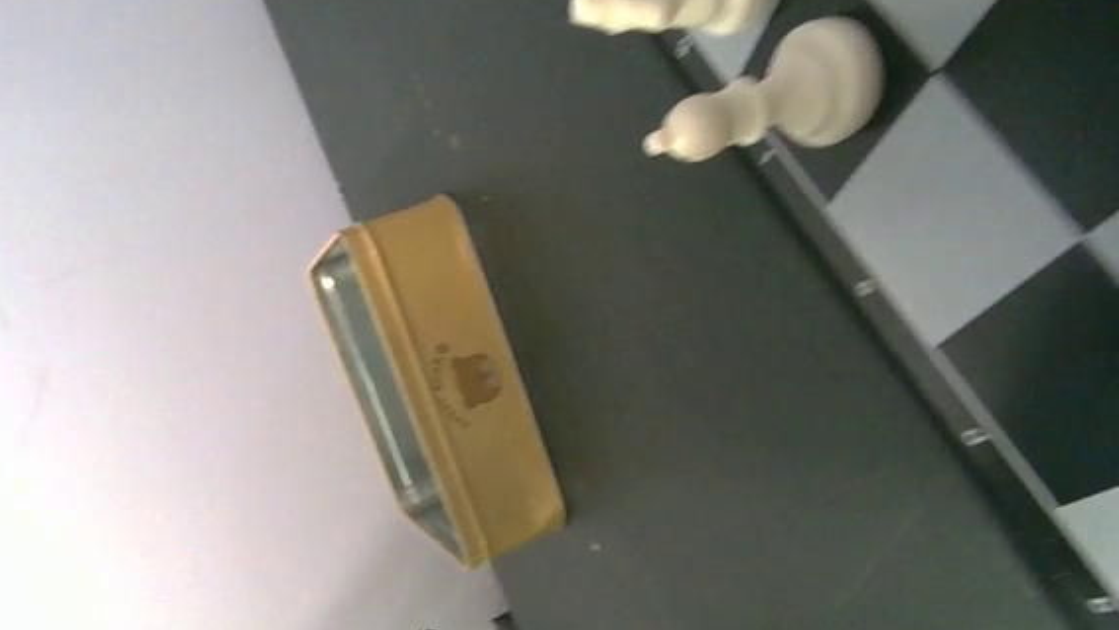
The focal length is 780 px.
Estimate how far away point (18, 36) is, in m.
0.620
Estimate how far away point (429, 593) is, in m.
0.684
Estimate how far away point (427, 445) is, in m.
0.367
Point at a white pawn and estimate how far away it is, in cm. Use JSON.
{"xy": [818, 93], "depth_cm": 11.9}
